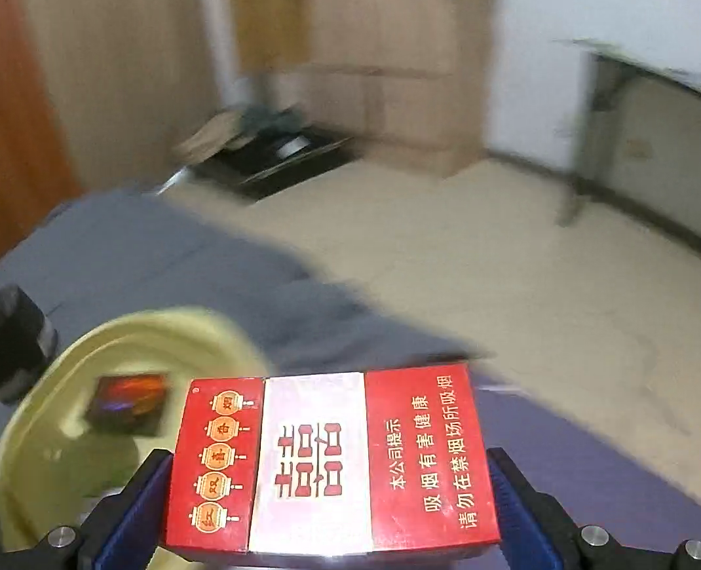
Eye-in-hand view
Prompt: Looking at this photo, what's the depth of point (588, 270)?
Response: 4.4 feet.

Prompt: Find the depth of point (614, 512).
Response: 0.9 feet.

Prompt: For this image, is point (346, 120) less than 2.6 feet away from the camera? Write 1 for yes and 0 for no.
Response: 0

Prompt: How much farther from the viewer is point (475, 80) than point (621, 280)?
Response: 1.0 feet.

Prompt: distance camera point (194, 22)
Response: 5.8 feet.

